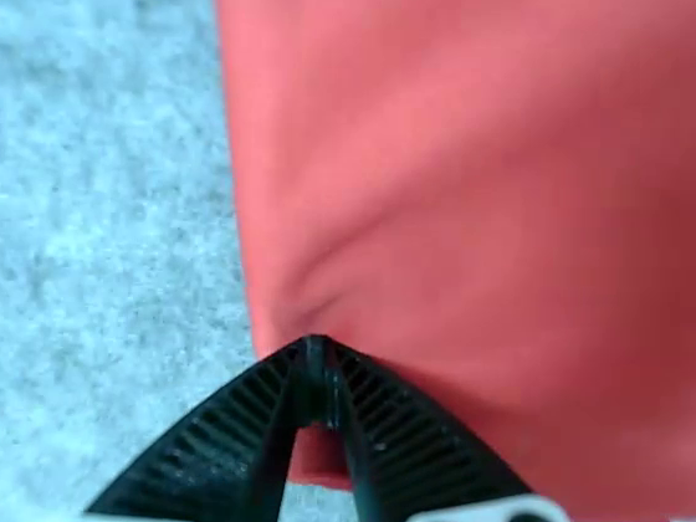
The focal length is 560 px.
The distance from the camera to pixel (537, 86) is 11.0cm.
The distance from the camera to pixel (285, 348) is 11.9cm.
Between pixel (385, 508) and pixel (332, 342), the more distant from the lens is pixel (332, 342).
In this image, the depth of pixel (578, 47) is roughly 10.7cm.
From the viewpoint of this photo, pixel (260, 369) is 11.3cm away.
The depth of pixel (645, 241) is 11.9cm.
